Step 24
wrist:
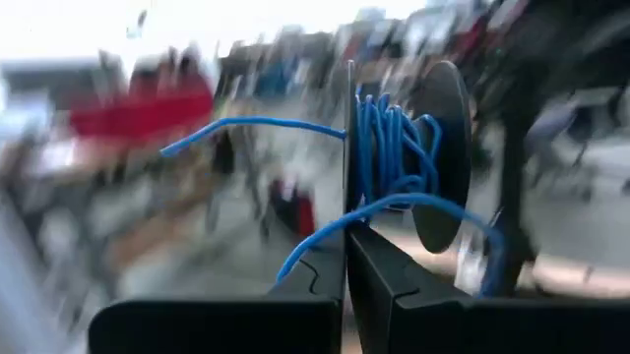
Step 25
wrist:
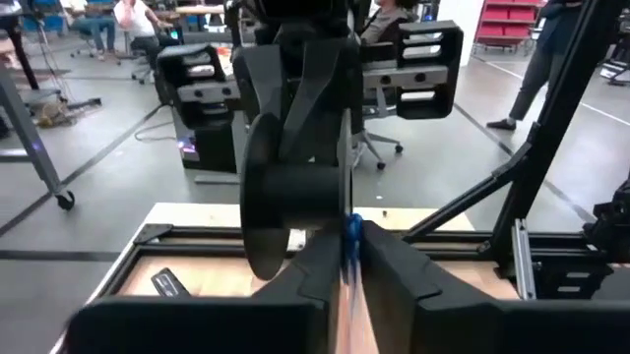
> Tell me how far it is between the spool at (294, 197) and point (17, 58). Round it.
approximately 5.2 meters
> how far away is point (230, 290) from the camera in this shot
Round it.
approximately 0.6 meters
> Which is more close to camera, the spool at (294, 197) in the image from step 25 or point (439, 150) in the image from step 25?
the spool at (294, 197) in the image from step 25
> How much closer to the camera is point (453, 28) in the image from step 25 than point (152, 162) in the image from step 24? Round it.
2.0 meters
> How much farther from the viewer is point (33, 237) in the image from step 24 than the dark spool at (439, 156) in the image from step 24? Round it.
approximately 1.4 meters
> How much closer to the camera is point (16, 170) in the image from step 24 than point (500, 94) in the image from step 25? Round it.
3.0 meters
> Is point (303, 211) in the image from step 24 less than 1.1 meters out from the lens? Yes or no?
no
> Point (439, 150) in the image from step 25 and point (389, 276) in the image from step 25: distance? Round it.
approximately 2.9 meters
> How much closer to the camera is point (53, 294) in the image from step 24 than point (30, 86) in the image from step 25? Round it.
2.1 meters
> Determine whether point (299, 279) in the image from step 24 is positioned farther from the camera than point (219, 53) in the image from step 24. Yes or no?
no
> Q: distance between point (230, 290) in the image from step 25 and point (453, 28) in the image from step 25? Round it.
approximately 0.5 meters
